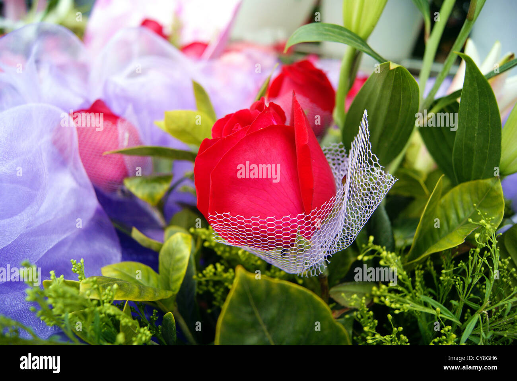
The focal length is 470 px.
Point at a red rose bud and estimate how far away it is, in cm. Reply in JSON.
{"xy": [263, 177], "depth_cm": 15.9}
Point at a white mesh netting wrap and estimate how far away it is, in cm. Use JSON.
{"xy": [322, 221], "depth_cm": 17.3}
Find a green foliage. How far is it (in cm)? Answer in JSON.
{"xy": [476, 128], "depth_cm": 19.1}
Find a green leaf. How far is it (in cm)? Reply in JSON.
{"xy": [275, 315], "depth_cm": 15.1}
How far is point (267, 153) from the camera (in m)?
0.159
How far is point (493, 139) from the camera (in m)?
0.190
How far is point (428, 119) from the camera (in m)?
0.220
